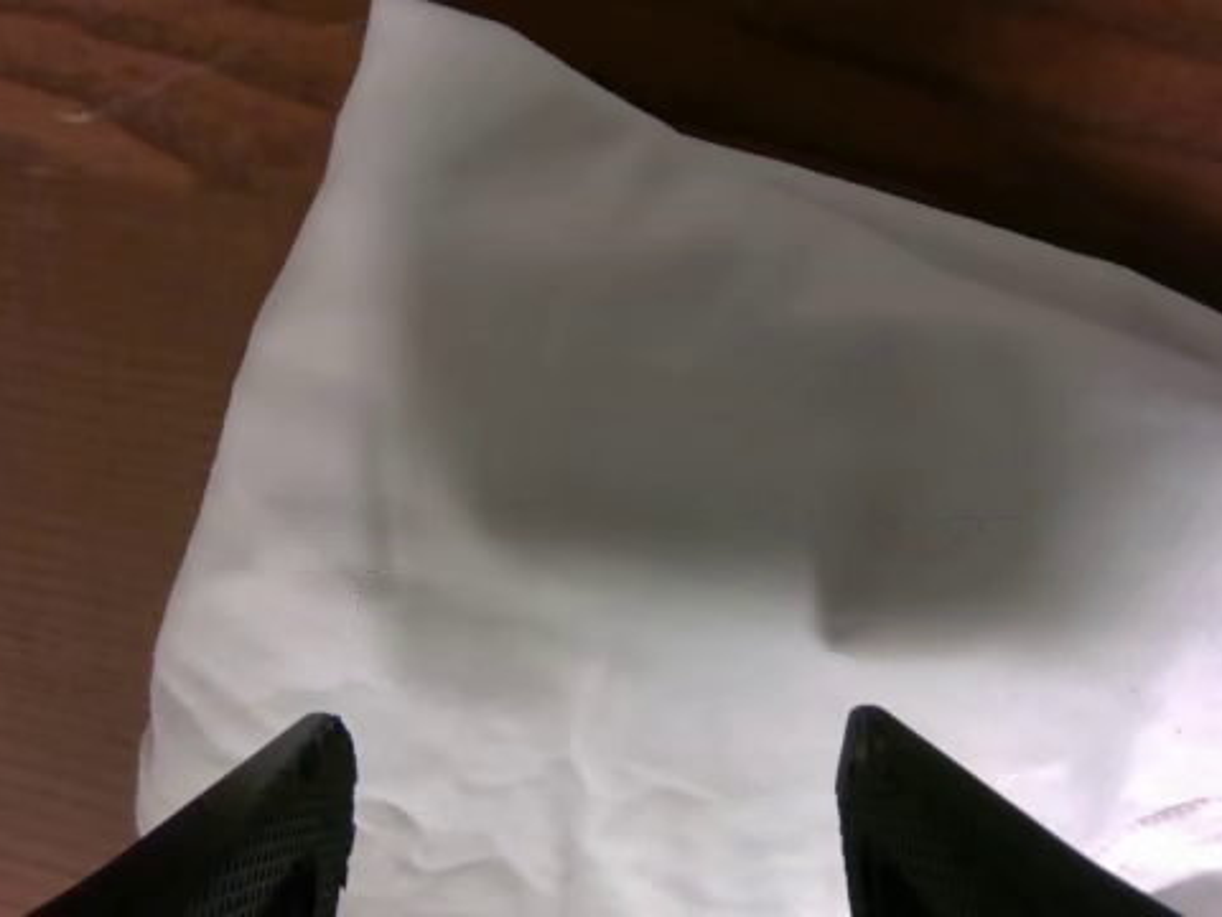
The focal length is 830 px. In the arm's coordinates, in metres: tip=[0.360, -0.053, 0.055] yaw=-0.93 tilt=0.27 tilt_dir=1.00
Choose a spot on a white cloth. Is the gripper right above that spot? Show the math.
White cloth: pixel (719, 454)
Spot straight below the gripper: (600, 593)
Gap right in the image ~ 0.019 m
Gap up in the image ~ 0.026 m
Image right, in the arm's axes = (cos(yaw), sin(yaw)) = (cos(-0.93), sin(-0.93)) = (0.598, -0.802)
Image up, in the arm's axes = (-sin(yaw), cos(yaw)) = (0.802, 0.598)
Move = gap right * image right + gap up * image up = 0.019 * (0.598, -0.802) + 0.026 * (0.802, 0.598) = (0.032, 0.000) m
Goal = tip + move = (0.360, -0.053) + (0.032, 0.000) = (0.392, -0.053) m
Distance to move = sqrt(0.032**2 + 0.000**2) = 0.032 m
Lined up (within 0.02 m)? 0.032 >= 0.02, so no
